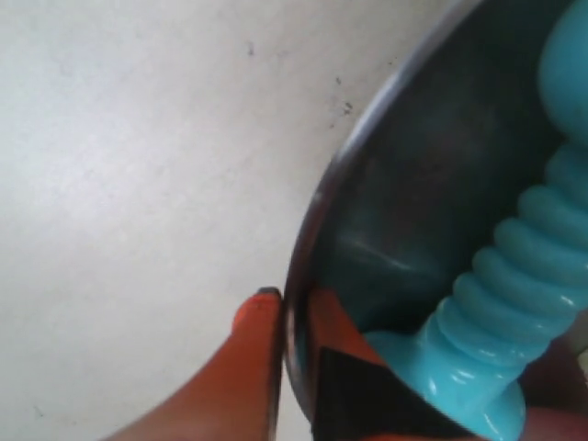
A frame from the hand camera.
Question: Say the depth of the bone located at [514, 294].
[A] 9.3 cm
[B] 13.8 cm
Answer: [A] 9.3 cm

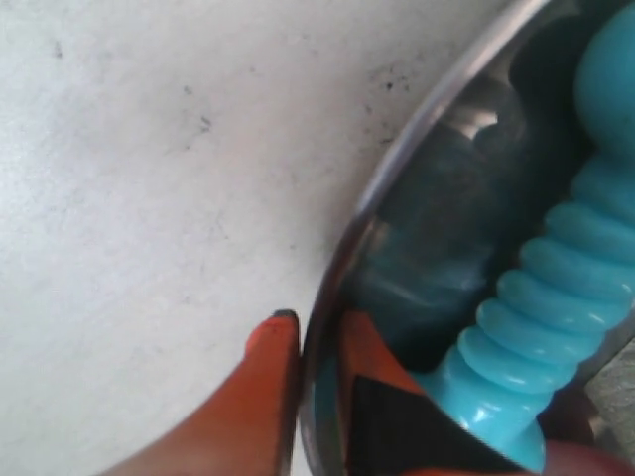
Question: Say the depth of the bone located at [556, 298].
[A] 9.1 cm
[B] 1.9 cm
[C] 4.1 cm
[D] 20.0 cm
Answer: [A] 9.1 cm

